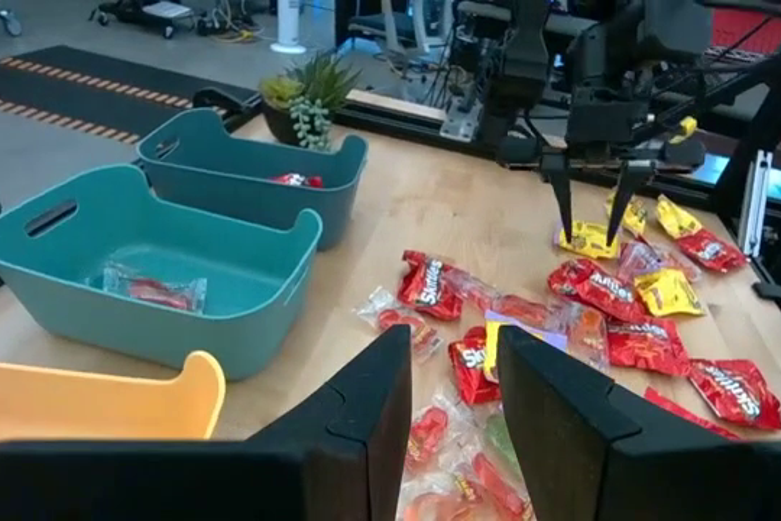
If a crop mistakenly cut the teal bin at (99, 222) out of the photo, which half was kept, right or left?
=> Right
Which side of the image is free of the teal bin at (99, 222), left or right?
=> Right
